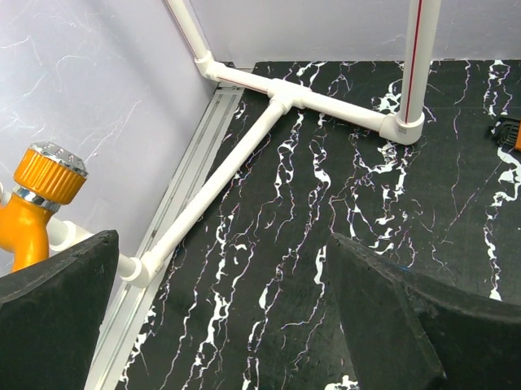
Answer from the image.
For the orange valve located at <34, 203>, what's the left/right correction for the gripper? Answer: left by 4.4 inches
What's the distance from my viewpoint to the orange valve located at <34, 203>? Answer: 8.1 inches
